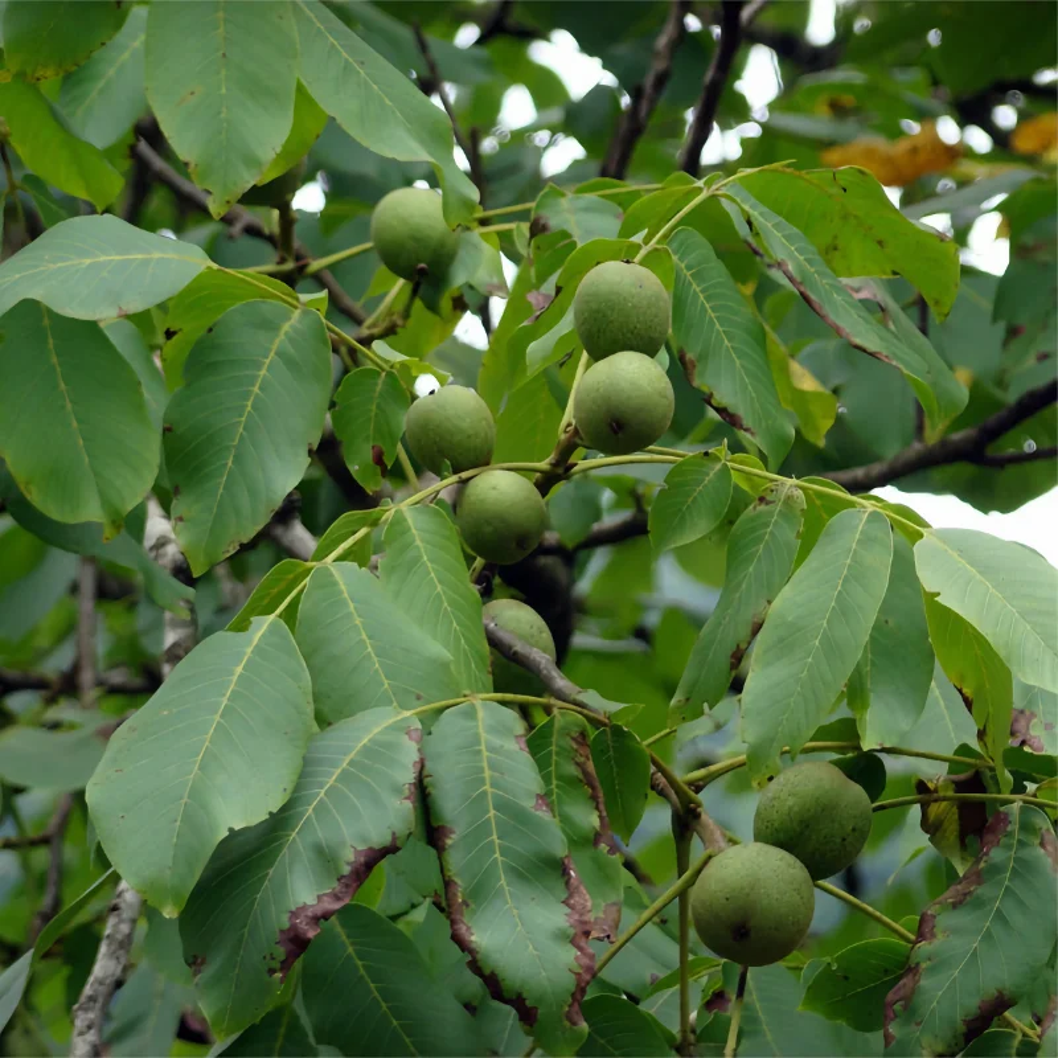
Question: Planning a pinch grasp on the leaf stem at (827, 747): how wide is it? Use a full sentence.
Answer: In reality, the leaf stem at (827, 747) is 0.004 meters wide.

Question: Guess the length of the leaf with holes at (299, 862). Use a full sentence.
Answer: The estimated length of the leaf with holes at (299, 862) is 0.128 meters.

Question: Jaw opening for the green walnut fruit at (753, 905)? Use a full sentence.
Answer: For the green walnut fruit at (753, 905), the width is 0.047 meters.

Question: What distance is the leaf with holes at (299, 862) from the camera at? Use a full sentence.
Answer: From the viewpoint of this photo, the leaf with holes at (299, 862) is 0.730 meters away.

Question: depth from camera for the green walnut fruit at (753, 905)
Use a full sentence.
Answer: The depth at the green walnut fruit at (753, 905) is 0.791 meters.

